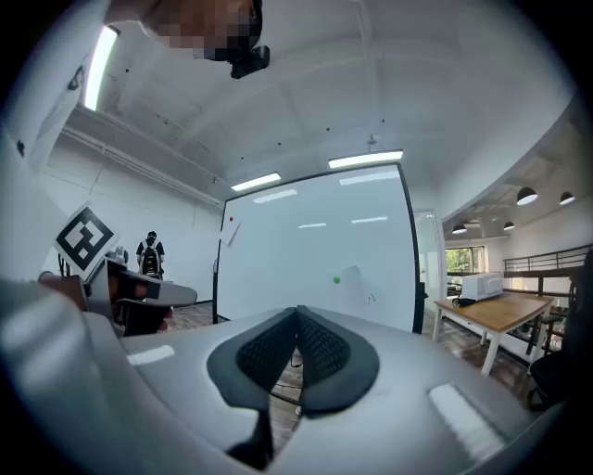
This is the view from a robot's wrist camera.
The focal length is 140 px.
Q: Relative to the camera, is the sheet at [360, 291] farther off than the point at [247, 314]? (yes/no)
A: no
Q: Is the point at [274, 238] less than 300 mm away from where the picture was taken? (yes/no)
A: no
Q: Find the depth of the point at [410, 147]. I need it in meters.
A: It's 2.231 m away.
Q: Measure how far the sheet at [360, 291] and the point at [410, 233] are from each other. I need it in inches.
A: Somewhere around 12.7 in.
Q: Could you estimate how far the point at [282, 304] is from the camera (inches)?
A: About 26.3 in.
